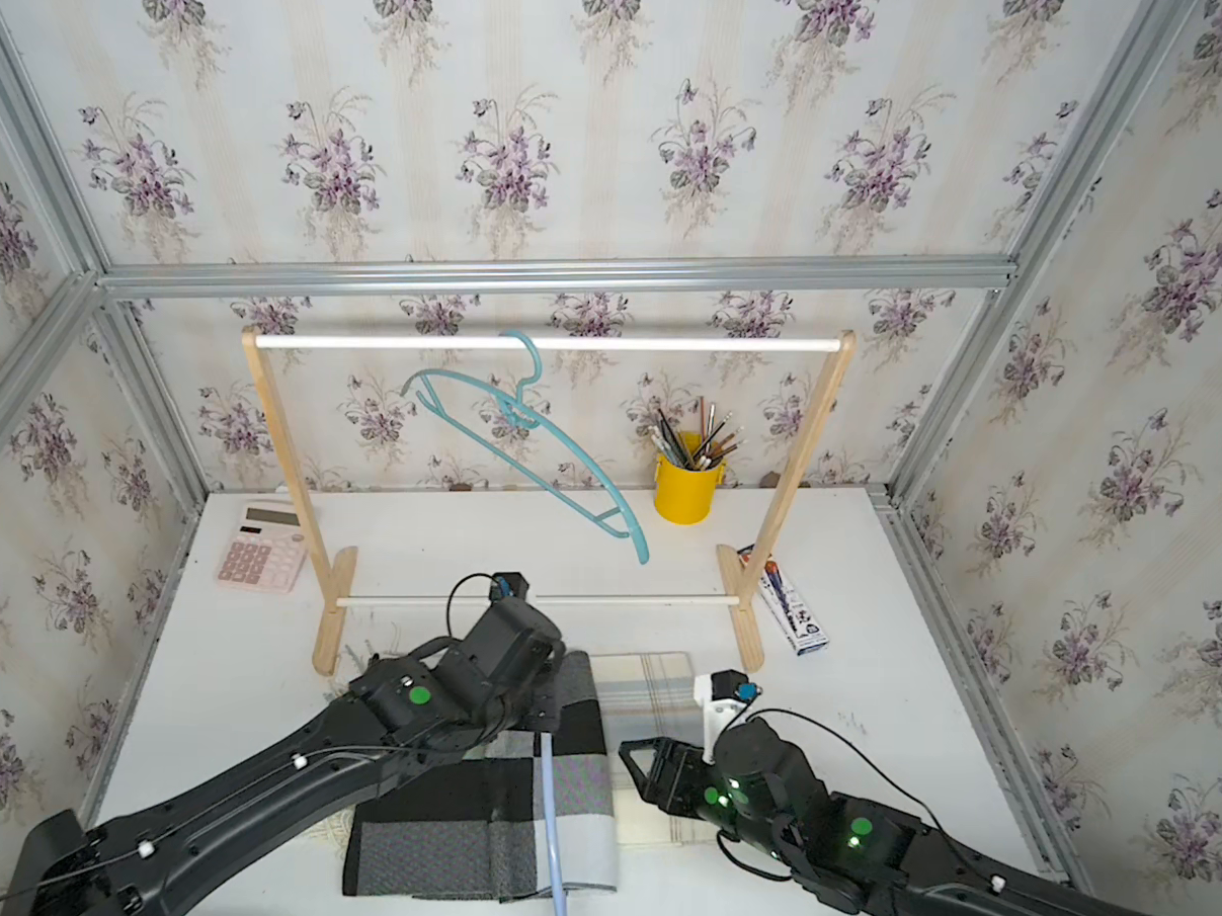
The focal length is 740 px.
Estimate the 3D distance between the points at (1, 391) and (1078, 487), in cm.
123.8
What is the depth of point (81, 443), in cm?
96.2
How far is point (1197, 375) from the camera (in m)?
0.756
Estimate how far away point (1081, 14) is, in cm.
77.2
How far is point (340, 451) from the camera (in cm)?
121.2
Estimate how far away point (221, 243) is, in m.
0.957
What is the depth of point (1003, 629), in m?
1.037
